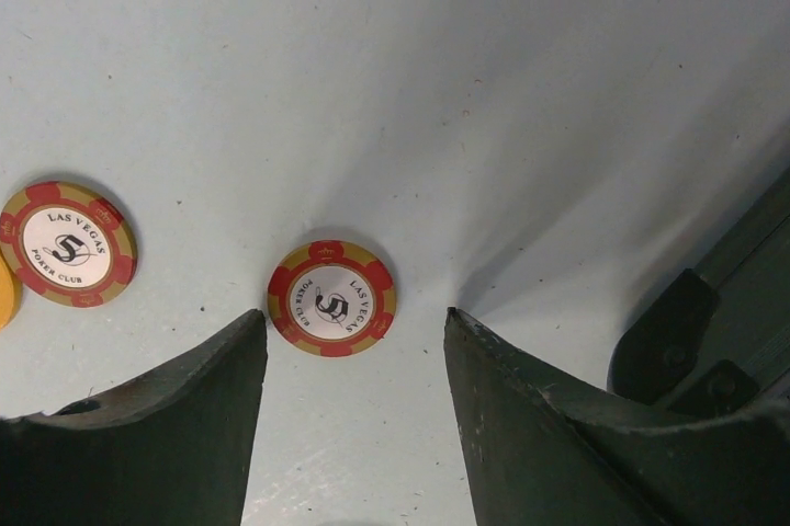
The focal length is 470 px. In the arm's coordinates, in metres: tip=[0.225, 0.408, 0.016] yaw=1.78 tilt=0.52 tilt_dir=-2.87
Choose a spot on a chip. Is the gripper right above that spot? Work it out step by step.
Chip: pixel (330, 285)
Spot straight below the gripper: (354, 319)
Error right in the image ≈ -0.007 m
Error up in the image ≈ 0.012 m
Image right, in the arm's axes = (cos(yaw), sin(yaw)) = (cos(1.78), sin(1.78)) = (-0.208, 0.978)
Image up, in the arm's axes = (-sin(yaw), cos(yaw)) = (-0.978, -0.208)
Move = error right * image right + error up * image up = -0.007 * (-0.208, 0.978) + 0.012 * (-0.978, -0.208) = (-0.010, -0.009) m
Goal = tip + move = (0.225, 0.408) + (-0.010, -0.009) = (0.215, 0.399) m
Distance to move = sqrt((-0.010)^2 + (-0.009)^2) = 0.013 m
Lined up (within 0.02 m)? 0.013 < 0.02, so yes
